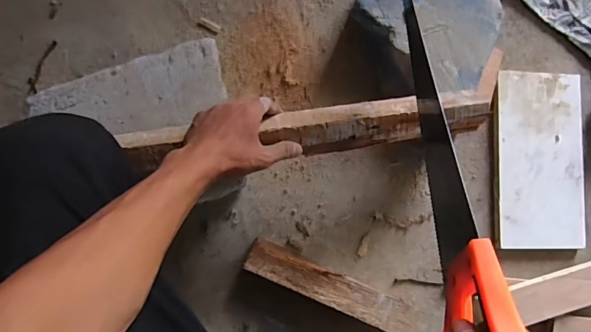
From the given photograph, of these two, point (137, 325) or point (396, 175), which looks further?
point (396, 175)

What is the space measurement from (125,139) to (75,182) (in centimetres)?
16.1

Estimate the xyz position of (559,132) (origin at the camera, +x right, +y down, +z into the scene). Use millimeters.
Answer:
(408, -52, 634)

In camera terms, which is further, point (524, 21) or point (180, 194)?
point (524, 21)

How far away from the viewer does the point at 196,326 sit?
37.2cm

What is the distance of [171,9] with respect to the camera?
2.070 feet

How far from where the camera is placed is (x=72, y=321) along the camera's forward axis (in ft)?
0.80

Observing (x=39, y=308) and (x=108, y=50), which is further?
(x=108, y=50)

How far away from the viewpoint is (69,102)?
0.54 metres

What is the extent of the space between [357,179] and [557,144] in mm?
315

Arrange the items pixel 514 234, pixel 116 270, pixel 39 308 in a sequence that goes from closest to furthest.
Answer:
pixel 39 308 < pixel 116 270 < pixel 514 234

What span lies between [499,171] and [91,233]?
56.5cm

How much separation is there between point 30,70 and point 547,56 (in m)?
0.78

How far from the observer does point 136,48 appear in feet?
2.03

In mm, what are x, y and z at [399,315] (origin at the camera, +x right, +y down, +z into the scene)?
(145, 208, 571)

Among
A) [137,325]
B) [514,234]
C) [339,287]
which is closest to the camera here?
[137,325]

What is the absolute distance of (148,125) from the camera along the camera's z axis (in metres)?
0.54

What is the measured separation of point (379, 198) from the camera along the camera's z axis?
0.63 m

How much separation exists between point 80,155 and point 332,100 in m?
0.38

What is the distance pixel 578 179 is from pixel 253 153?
1.697ft

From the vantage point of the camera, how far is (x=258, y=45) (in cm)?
63.5

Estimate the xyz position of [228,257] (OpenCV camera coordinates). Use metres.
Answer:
(-0.095, 0.132, 0.604)

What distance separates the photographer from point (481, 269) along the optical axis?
0.976ft
